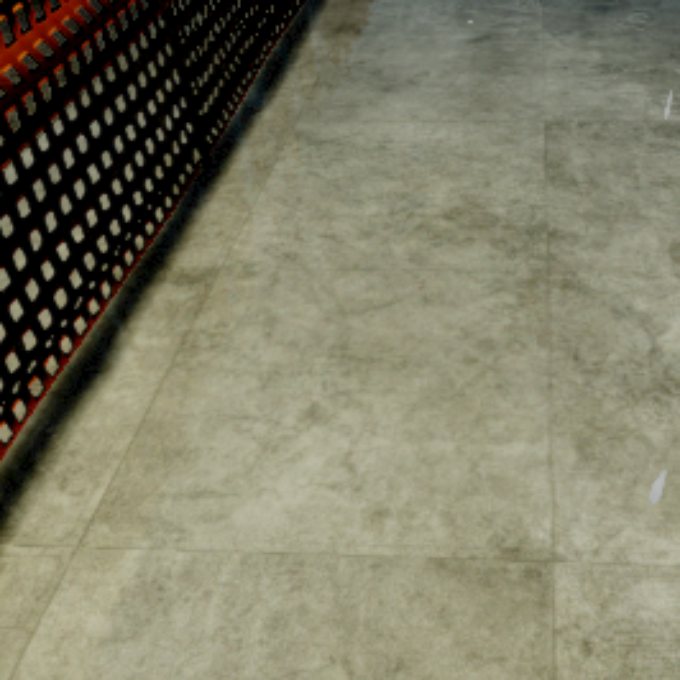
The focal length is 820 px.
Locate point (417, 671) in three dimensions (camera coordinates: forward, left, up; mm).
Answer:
(1907, -191, -751)

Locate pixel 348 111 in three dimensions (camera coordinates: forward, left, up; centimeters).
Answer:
(419, -7, 118)

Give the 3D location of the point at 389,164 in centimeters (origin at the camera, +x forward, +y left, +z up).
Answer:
(372, -24, 81)

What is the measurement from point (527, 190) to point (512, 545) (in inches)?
70.7

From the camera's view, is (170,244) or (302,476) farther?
(170,244)

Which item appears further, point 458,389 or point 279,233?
point 279,233

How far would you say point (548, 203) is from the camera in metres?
3.32

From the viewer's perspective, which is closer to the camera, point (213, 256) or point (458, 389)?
point (458, 389)

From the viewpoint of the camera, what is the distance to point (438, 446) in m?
2.41

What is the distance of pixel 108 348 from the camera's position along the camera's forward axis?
9.73ft

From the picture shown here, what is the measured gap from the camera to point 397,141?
388 cm

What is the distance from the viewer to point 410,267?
3.10 metres

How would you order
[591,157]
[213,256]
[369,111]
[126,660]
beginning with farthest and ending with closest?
[369,111], [591,157], [213,256], [126,660]

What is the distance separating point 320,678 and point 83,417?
3.94 ft

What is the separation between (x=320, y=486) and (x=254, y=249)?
4.15 ft

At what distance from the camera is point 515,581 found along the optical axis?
2030 millimetres

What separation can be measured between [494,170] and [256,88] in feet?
5.25

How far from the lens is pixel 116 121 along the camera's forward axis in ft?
10.00

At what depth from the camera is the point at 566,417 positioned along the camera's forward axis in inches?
94.8

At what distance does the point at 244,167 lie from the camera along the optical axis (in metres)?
3.85

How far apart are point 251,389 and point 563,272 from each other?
1.20m

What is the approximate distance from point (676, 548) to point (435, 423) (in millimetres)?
783

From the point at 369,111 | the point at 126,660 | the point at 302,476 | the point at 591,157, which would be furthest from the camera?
the point at 369,111
